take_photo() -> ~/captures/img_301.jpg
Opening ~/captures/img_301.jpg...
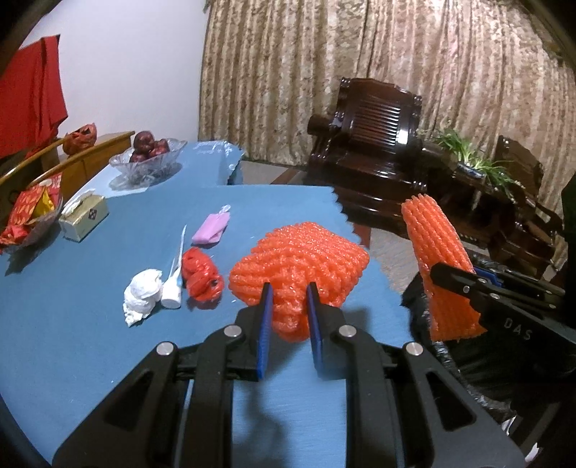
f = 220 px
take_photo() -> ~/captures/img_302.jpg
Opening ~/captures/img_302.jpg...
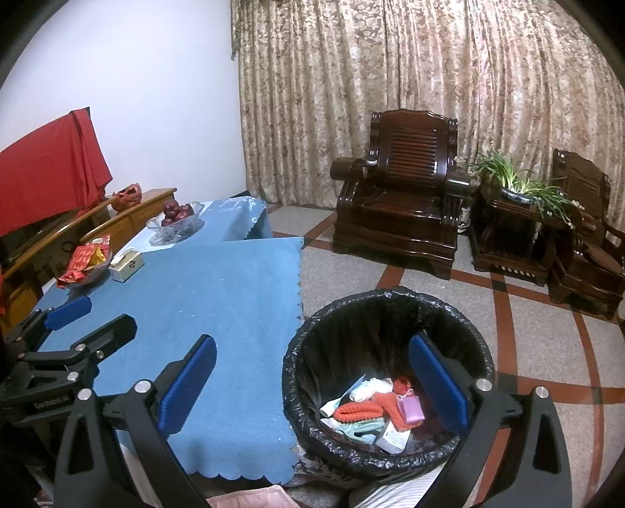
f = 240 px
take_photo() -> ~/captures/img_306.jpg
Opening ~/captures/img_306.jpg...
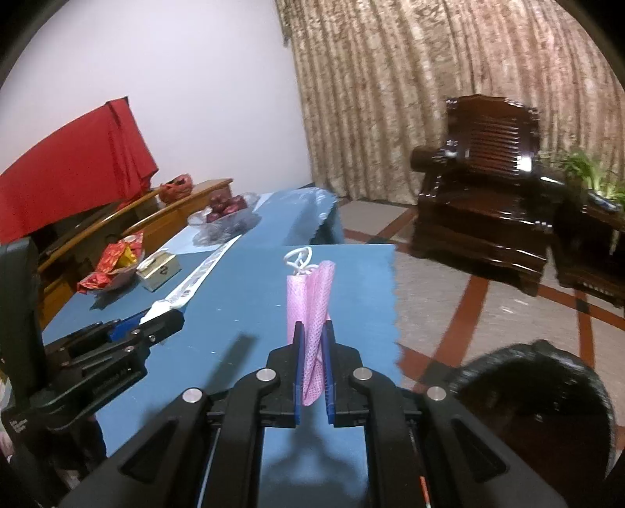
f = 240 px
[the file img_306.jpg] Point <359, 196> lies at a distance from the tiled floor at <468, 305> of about 1.69 meters.
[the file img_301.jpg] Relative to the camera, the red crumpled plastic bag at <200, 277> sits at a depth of 0.25 meters.
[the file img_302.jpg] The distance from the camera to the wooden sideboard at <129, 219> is 1.24 meters.
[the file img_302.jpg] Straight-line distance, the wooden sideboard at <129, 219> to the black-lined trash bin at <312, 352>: 1.55 meters.
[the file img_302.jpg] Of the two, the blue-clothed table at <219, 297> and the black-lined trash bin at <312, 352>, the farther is the blue-clothed table.
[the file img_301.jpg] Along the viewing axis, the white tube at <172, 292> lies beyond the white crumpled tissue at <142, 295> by 0.03 meters.
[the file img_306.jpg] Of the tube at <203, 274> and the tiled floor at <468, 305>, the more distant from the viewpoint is the tiled floor.
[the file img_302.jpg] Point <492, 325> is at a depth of 0.95 meters.
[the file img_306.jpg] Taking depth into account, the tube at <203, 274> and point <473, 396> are 0.33 meters apart.
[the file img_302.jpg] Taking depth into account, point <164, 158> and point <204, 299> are 1.88 meters apart.
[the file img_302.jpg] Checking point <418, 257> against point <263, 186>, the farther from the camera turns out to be point <263, 186>.
